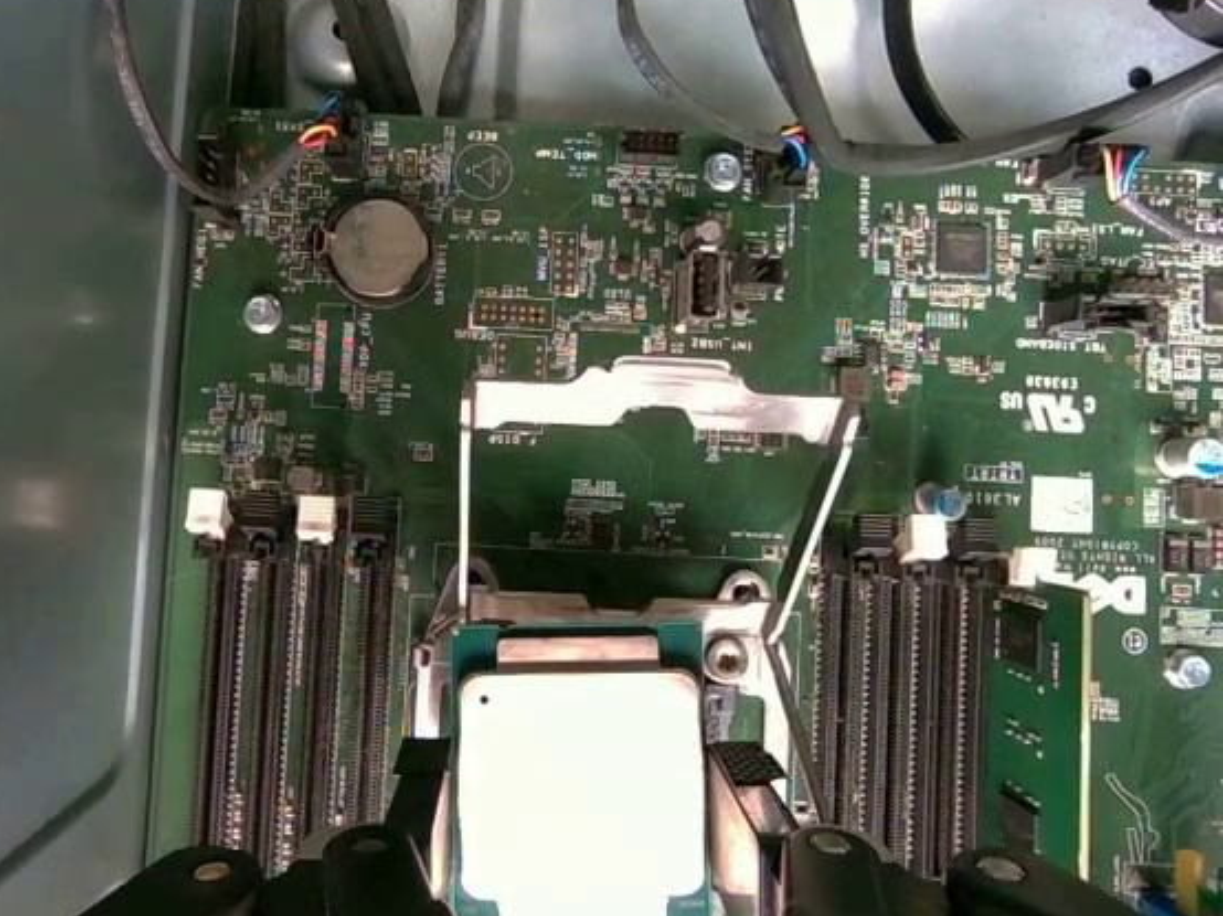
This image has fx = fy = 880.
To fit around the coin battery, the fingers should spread 2 cm.
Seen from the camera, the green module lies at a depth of 15 cm.
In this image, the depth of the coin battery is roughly 18 cm.
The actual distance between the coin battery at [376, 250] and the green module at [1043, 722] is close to 15 cm.
